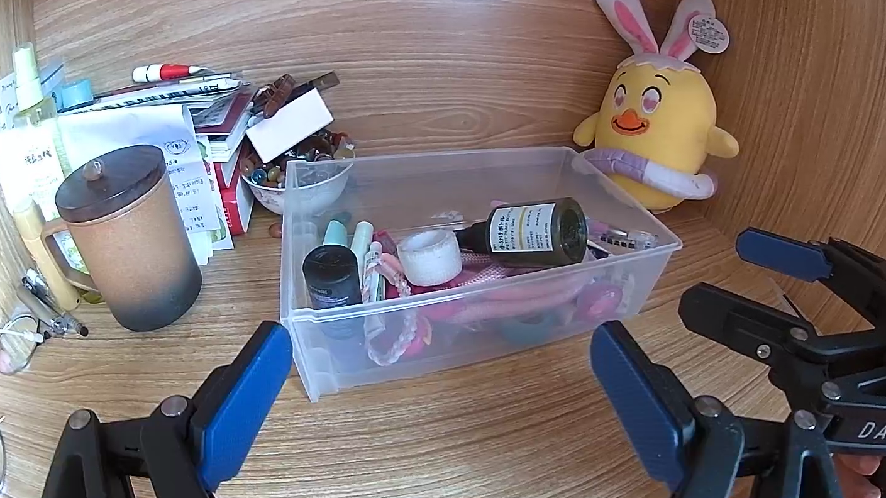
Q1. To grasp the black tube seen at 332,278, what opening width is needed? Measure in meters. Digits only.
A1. 0.025

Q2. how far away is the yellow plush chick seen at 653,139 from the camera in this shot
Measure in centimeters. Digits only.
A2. 34.5

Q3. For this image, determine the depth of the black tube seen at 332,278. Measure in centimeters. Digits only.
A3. 16.5

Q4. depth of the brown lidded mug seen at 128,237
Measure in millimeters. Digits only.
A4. 181

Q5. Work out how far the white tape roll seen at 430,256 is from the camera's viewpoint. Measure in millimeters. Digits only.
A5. 231

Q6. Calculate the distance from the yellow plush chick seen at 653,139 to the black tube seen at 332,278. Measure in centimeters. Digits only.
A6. 33.7

